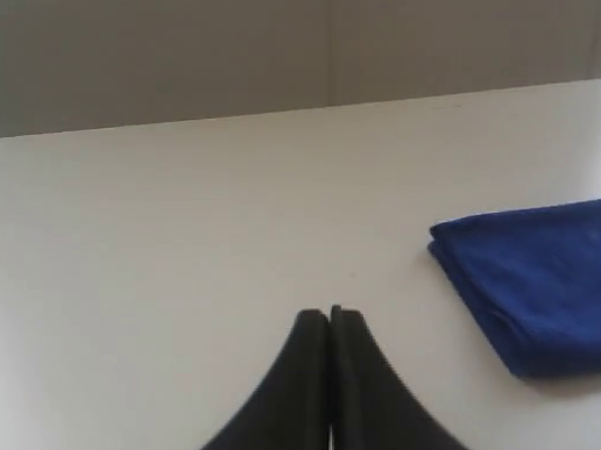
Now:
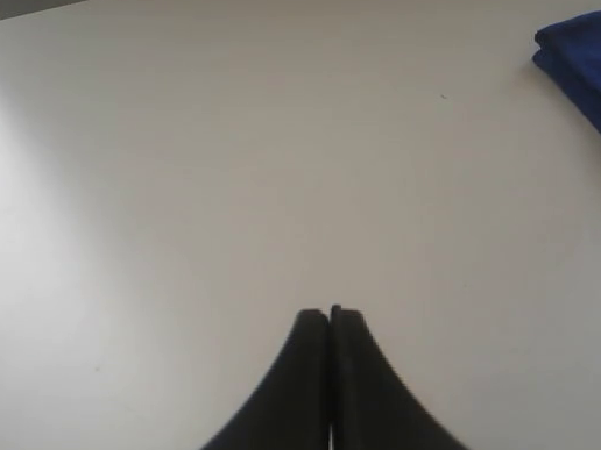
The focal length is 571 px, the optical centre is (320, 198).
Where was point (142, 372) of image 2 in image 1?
out of view
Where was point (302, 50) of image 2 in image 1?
[230, 214]
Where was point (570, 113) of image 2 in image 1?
[456, 303]
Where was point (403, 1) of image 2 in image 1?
[324, 177]
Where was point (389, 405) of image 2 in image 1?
on the gripper
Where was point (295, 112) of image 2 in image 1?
[218, 278]
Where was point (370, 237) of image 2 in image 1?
hidden
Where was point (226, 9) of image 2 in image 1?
[162, 164]
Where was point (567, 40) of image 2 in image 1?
[456, 238]
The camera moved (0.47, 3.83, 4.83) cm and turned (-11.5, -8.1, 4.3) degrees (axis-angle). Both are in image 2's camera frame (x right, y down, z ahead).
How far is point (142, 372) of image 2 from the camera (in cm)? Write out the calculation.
Same point in image 1: out of view, so can't triangulate
Depth ~ 27.4 cm
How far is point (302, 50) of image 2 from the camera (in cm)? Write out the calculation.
Same point in image 1: (230, 214)
Lens distortion: small
With the camera's turn undone = (230, 214) rotated by (11.5, 8.1, -4.3) degrees = (308, 103)
Parallax in y = 103 - 50 = 53 px
Pixels from centre = 103 - 198 = -95 px
Depth = (focal length * move down - pixels from centre * move ahead) / parallax = (571 * 3.83 - (-95) * 4.83) / 53 = (2186.93 - (-458.85)) / 53 = 2645.78 / 53 = 49.9 cm
